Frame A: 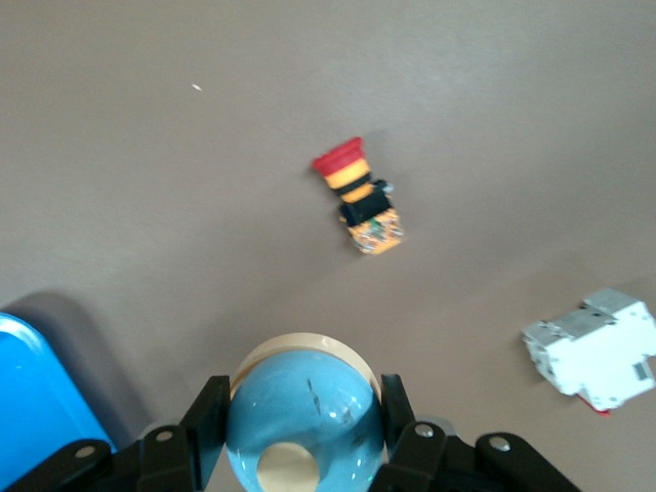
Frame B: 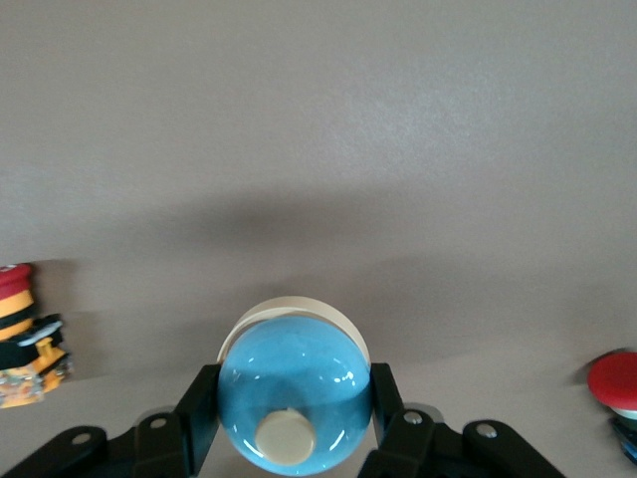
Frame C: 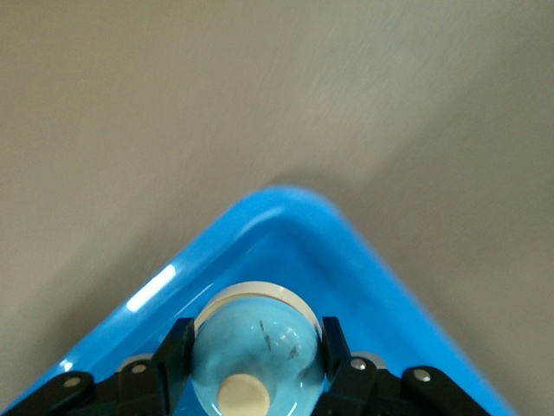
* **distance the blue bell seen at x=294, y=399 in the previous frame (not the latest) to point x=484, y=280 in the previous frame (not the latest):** 5.6 in
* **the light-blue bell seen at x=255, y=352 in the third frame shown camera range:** 5.0 in
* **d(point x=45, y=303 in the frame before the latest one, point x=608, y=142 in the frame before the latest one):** 13.3 in
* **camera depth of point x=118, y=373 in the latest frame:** 4.4 in
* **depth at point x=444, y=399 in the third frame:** 3.7 in
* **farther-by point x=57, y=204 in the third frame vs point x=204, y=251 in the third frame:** 1.3 in
